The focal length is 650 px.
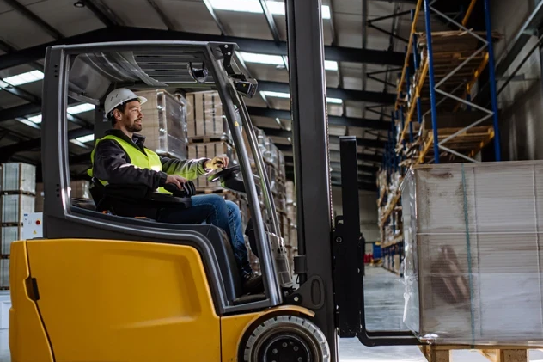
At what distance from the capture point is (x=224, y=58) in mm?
3197

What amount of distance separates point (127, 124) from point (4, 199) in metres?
9.57

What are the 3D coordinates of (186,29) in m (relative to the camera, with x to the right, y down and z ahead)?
(-1.82, -3.25, 13.84)

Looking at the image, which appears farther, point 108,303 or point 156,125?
point 156,125

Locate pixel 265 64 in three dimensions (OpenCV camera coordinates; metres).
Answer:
(-0.16, -2.79, 15.55)

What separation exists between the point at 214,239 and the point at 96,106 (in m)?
1.13

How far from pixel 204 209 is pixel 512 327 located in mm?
1606

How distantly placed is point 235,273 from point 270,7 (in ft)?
30.3

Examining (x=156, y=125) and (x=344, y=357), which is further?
(x=156, y=125)

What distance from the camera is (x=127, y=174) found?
3183 millimetres

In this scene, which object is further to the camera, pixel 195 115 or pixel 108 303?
pixel 195 115

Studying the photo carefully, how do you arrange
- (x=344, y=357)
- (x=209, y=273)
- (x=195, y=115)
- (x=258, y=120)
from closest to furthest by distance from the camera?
(x=209, y=273)
(x=344, y=357)
(x=195, y=115)
(x=258, y=120)

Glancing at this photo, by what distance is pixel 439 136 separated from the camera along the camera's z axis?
9.40m

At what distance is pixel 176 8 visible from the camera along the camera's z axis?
12731 mm

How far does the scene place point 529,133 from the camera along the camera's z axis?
939 centimetres

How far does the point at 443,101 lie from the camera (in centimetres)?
1178

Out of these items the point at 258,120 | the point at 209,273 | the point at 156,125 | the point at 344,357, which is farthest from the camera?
the point at 258,120

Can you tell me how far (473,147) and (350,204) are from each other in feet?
24.2

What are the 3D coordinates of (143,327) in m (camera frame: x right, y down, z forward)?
(-0.61, 0.70, 3.08)

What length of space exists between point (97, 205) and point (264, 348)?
1.18m

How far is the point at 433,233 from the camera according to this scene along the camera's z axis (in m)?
3.14

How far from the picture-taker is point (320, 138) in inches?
128

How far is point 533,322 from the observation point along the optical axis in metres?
3.07
